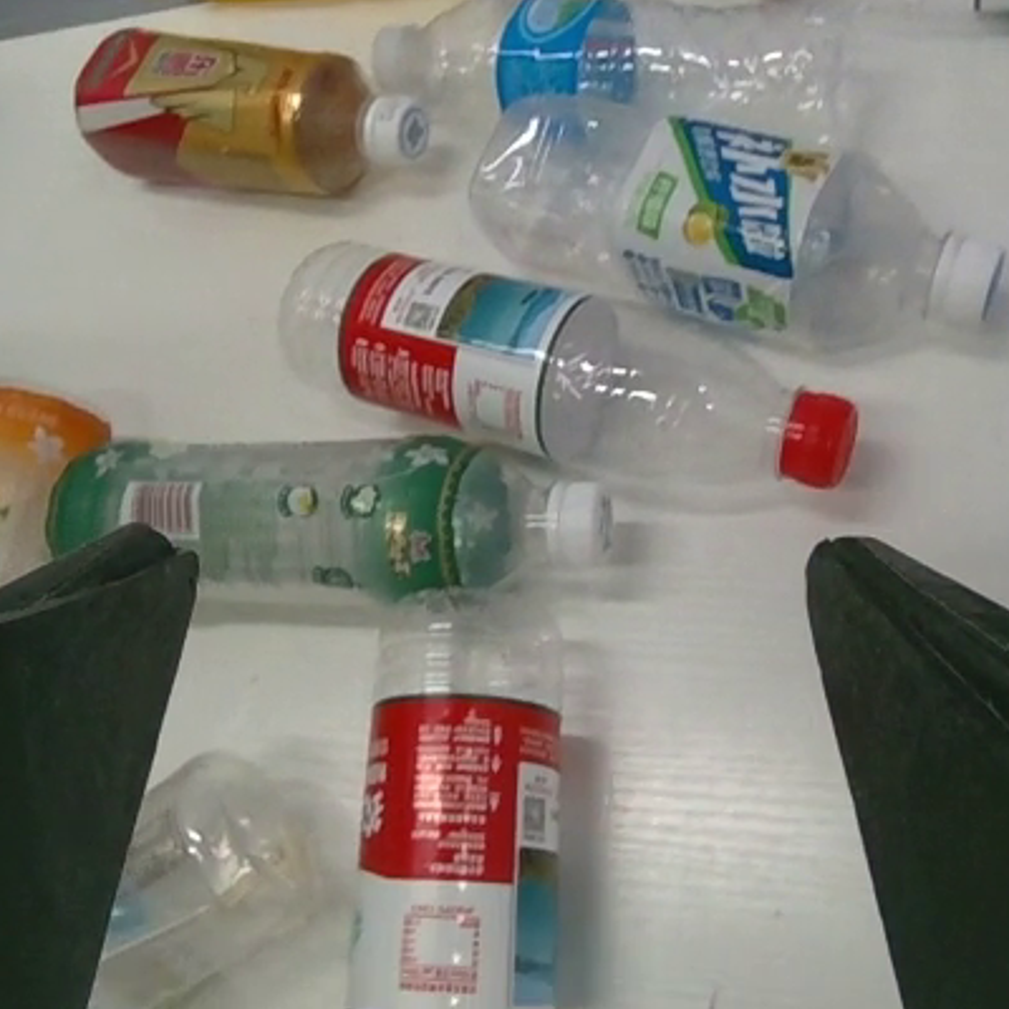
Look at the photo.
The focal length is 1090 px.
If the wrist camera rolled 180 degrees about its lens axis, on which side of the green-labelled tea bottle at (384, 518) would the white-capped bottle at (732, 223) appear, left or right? left
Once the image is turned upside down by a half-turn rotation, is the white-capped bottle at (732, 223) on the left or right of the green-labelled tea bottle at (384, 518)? left
